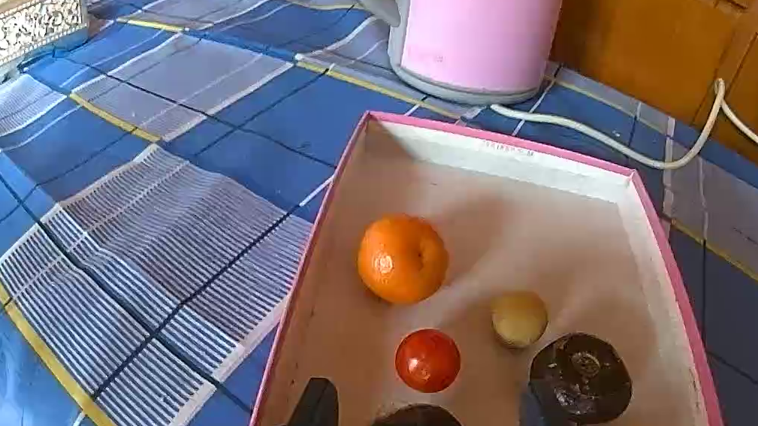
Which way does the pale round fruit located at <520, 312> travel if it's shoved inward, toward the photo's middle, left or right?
left
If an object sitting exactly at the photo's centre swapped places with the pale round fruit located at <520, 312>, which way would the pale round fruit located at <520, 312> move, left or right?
left
